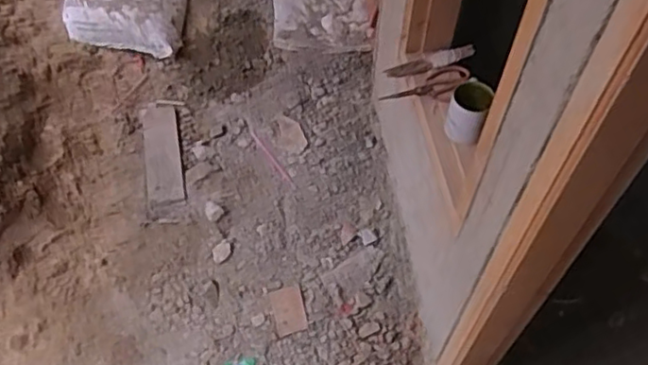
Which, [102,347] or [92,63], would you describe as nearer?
[102,347]

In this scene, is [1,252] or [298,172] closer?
[1,252]

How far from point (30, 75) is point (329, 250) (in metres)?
1.141

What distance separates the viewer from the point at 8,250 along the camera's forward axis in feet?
5.347

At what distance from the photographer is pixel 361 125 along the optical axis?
198.3 centimetres

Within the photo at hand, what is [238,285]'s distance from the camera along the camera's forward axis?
1685 millimetres

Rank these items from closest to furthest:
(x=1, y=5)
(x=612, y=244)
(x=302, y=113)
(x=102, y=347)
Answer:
(x=102, y=347) < (x=612, y=244) < (x=302, y=113) < (x=1, y=5)

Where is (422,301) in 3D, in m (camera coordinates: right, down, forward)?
(0.258, 0.310, 1.651)

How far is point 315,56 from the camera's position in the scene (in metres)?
2.142

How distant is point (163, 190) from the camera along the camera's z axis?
1857 mm

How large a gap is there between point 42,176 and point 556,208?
146.3 centimetres

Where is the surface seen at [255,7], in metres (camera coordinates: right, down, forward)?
(-0.242, -0.619, 2.233)

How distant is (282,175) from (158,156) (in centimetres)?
39.0

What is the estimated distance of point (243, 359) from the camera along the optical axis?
1578 millimetres

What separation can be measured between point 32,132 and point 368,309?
110.5 cm

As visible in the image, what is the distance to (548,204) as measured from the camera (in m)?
0.827

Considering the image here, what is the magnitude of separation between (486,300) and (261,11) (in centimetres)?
147.7

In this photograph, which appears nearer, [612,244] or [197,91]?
[612,244]

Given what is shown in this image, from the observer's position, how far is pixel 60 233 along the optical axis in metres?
1.703

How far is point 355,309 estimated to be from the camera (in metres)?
1.657

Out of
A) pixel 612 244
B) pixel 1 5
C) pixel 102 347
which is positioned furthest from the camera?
pixel 1 5

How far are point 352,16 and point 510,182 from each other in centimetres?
138.9

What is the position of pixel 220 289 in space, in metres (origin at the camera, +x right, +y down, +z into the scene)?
(-0.274, 0.284, 1.673)
